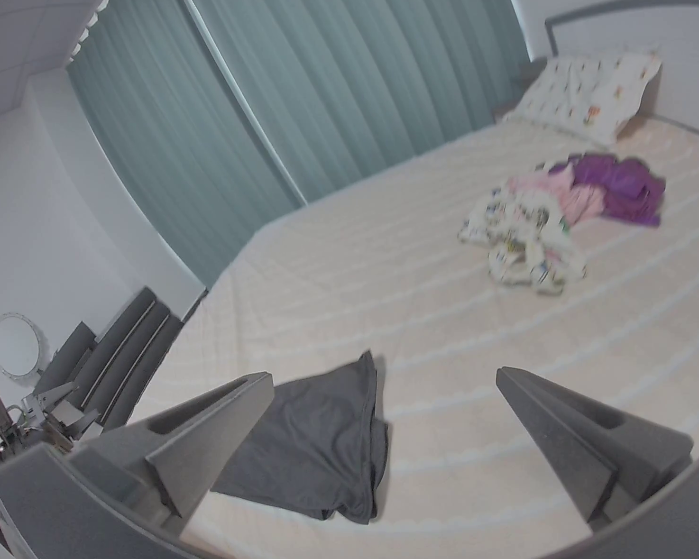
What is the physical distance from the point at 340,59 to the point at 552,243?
1.514m

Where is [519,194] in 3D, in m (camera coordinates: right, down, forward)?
(0.322, -0.158, 0.384)

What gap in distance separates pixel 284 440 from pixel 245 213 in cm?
185.2

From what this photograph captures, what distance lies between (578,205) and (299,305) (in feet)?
2.252

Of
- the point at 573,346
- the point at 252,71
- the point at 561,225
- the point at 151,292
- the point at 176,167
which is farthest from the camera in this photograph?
the point at 151,292

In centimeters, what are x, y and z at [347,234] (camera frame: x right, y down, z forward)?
(-0.7, -15.2, 83.4)

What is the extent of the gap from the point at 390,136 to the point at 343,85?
0.438 meters

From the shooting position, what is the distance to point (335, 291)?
622 millimetres

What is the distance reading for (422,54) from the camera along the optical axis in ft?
3.370

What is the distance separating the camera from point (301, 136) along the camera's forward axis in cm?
144.2

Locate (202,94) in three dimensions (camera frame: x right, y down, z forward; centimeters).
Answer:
(-106.2, -122.7, 128.9)

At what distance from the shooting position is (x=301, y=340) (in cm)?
55.0

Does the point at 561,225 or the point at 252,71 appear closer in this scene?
the point at 561,225

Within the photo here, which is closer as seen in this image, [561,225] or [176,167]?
[561,225]

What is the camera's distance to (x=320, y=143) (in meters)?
1.463

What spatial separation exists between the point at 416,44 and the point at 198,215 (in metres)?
2.070

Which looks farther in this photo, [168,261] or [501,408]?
[168,261]

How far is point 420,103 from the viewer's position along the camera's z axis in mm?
1220

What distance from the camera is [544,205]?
12.80 inches

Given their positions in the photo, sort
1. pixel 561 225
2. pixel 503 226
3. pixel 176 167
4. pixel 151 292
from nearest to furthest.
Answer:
pixel 561 225
pixel 503 226
pixel 176 167
pixel 151 292

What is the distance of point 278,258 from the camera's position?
3.290ft

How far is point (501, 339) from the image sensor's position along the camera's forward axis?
1.038 ft

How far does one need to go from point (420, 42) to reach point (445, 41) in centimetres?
15.3
